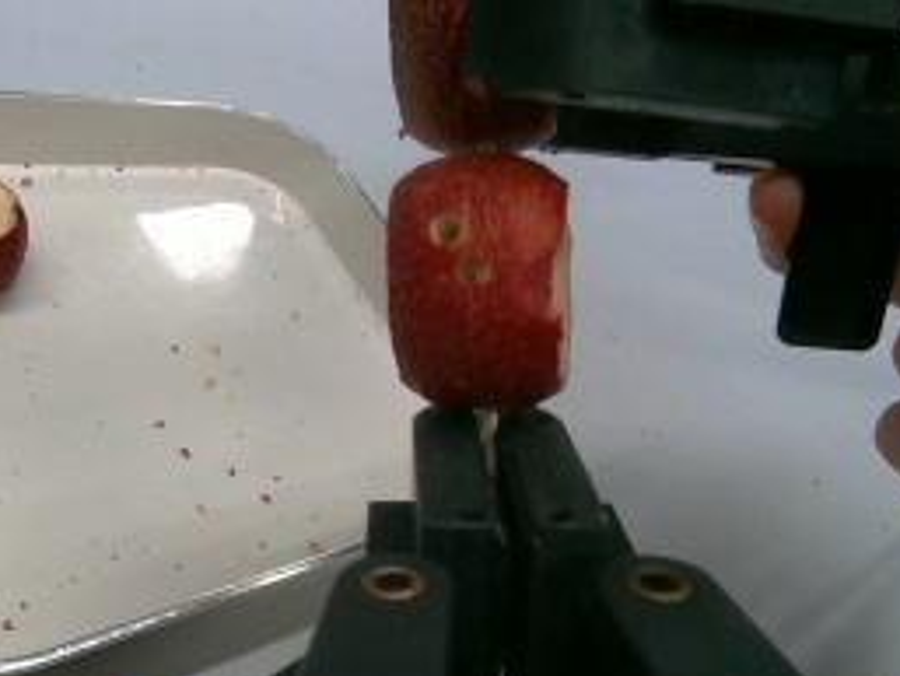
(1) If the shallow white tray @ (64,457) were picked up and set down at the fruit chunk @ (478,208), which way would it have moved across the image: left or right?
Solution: right
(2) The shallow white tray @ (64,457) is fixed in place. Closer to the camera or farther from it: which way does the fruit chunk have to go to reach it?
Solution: farther
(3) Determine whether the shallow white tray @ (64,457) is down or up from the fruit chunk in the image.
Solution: down
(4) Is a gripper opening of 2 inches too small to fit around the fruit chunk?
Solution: no
